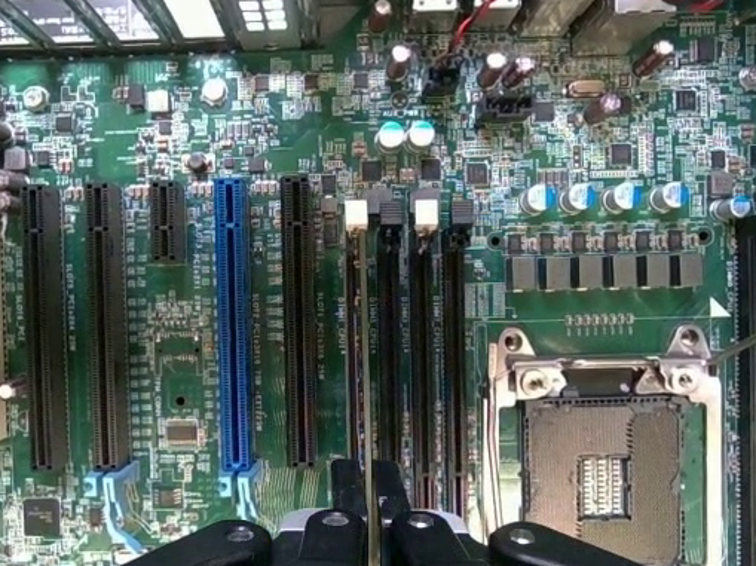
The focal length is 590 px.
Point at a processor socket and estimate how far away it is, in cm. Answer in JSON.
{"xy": [600, 471], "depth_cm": 18.6}
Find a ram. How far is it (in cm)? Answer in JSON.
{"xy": [369, 488], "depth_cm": 14.2}
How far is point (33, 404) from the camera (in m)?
0.184
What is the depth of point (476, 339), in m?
0.187
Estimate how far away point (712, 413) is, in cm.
18.5
